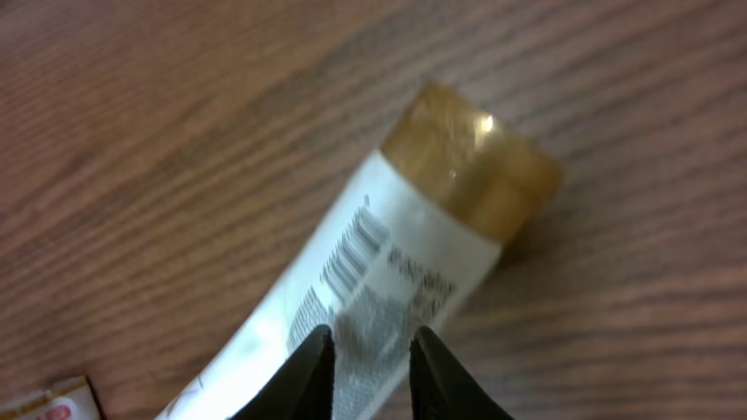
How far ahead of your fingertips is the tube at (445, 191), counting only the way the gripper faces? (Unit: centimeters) about 1.6 centimeters
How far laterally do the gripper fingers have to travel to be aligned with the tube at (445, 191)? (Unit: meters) right: 0.019 meters
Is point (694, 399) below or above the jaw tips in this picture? below
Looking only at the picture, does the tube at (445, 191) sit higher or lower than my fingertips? higher
